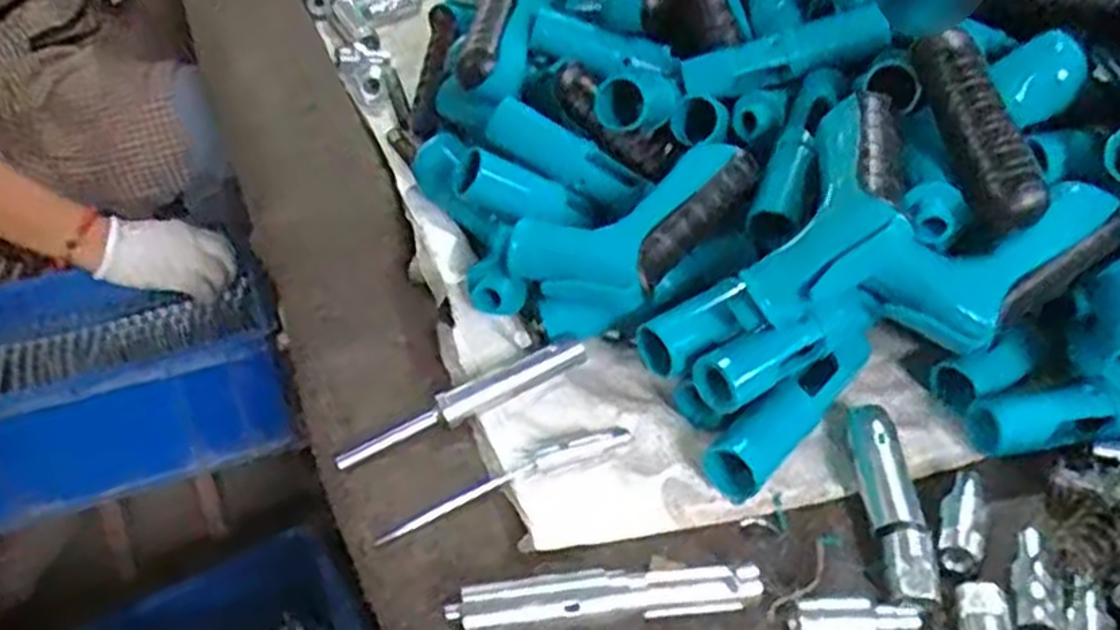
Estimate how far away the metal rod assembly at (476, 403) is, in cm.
47.5
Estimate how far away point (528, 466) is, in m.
0.442
